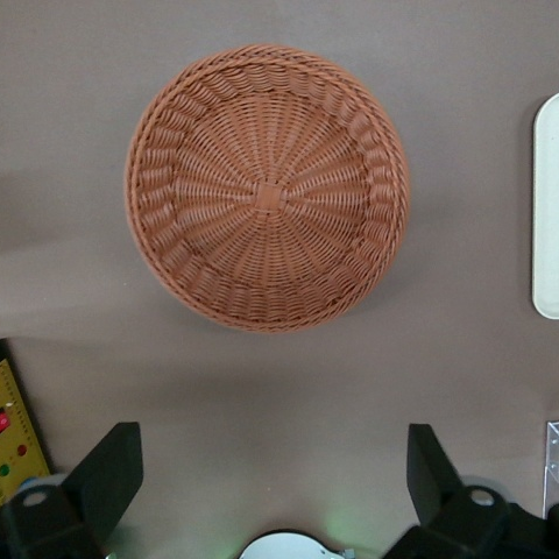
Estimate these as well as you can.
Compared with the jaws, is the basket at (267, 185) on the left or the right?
left
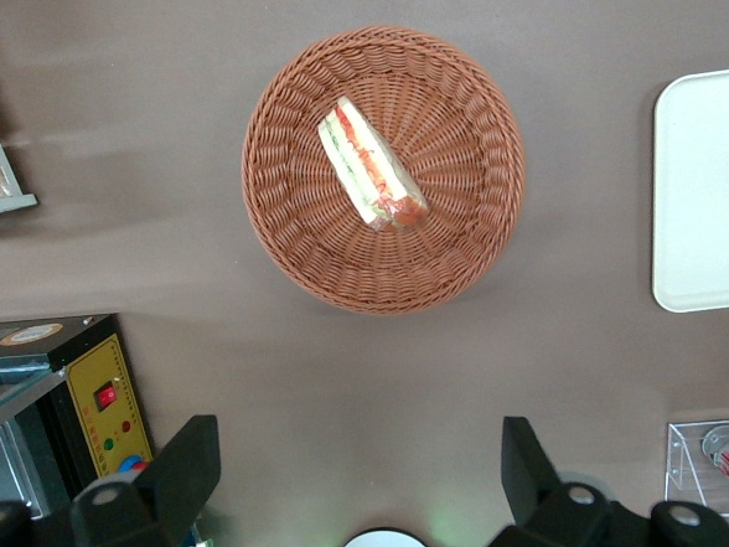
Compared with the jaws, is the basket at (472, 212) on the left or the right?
right
